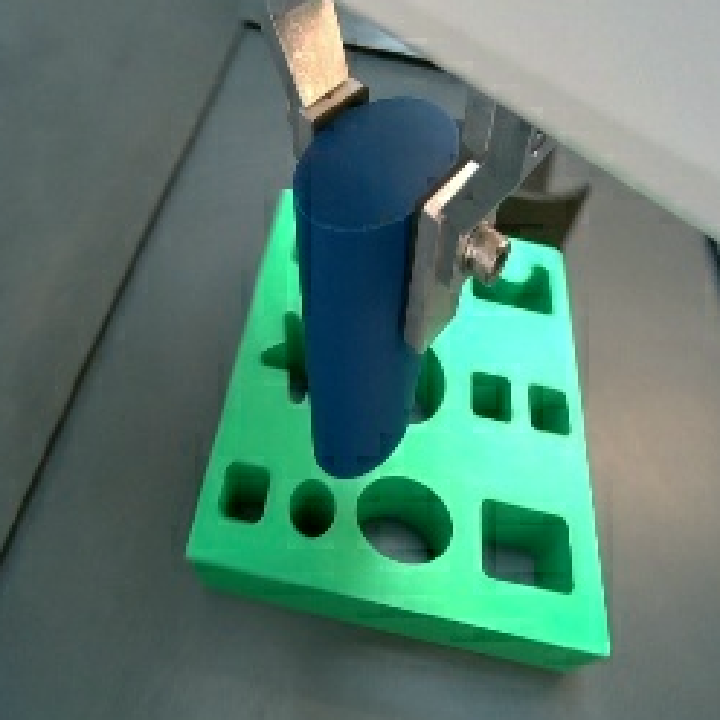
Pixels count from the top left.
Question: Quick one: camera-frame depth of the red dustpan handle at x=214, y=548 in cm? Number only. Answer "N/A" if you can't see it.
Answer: N/A

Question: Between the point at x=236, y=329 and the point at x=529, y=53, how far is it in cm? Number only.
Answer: 33.1

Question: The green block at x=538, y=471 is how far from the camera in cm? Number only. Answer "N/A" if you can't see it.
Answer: 28.3

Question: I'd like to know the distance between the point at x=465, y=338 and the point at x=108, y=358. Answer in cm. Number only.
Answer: 27.2

